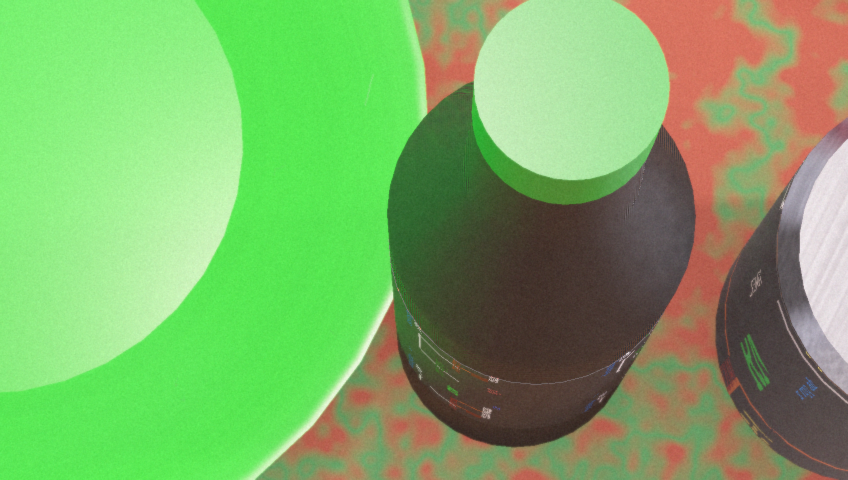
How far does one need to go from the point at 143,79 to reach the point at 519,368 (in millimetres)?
185

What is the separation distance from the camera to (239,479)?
53.8 cm

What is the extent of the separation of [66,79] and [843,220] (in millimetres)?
217

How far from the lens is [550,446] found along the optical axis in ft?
1.84

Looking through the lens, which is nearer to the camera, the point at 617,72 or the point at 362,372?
the point at 617,72

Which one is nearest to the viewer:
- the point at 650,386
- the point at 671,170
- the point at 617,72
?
the point at 617,72

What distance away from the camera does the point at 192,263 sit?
56.7 cm

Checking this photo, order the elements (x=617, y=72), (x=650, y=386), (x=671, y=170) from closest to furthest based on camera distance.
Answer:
(x=617, y=72)
(x=671, y=170)
(x=650, y=386)

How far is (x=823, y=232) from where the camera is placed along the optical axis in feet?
1.51

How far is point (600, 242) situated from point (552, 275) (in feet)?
0.04

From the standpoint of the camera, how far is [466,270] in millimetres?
406

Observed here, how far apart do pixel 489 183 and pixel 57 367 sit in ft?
0.73

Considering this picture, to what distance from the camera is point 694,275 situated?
570 mm

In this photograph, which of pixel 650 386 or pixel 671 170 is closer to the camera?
pixel 671 170

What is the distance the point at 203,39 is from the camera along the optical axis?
1.899ft

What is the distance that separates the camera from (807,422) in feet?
1.65

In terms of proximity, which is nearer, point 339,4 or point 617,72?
point 617,72

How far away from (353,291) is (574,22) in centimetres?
21.6

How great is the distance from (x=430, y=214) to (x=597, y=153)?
0.08 m

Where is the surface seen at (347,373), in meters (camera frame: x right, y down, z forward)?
(-0.019, 0.033, 0.543)

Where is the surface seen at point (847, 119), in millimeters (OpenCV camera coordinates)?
(89, -25, 469)

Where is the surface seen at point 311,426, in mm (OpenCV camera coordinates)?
(-28, 47, 562)

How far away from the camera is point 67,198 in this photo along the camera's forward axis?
1.871 feet
